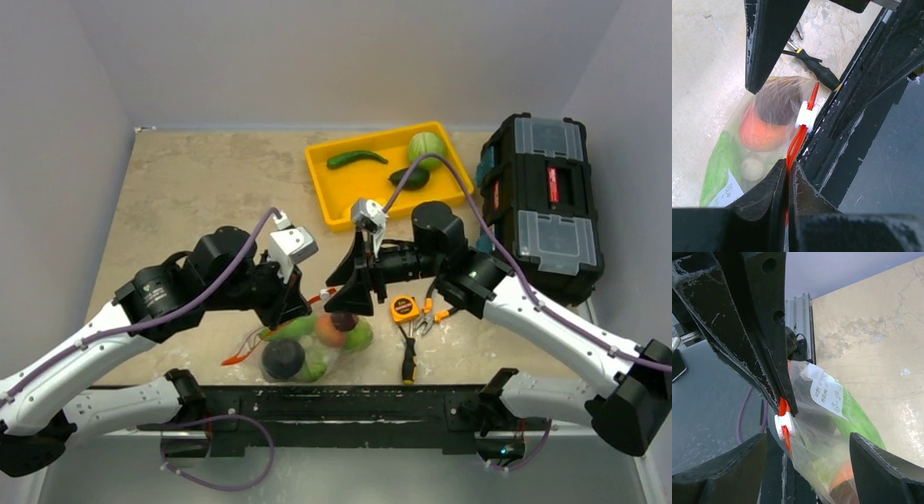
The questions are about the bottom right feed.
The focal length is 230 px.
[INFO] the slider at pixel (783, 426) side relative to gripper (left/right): left
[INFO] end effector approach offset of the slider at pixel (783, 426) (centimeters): 0.9
